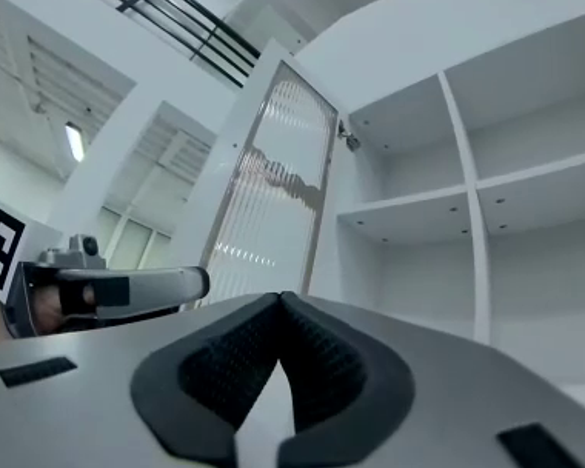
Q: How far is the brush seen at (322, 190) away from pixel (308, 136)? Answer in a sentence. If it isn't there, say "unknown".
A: unknown
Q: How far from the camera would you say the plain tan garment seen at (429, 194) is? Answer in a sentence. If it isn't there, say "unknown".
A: unknown
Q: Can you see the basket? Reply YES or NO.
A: NO
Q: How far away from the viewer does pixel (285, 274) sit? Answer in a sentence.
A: It's 41.8cm away.
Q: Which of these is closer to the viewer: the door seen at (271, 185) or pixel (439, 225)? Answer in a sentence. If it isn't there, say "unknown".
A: The nearer one is the door seen at (271, 185).
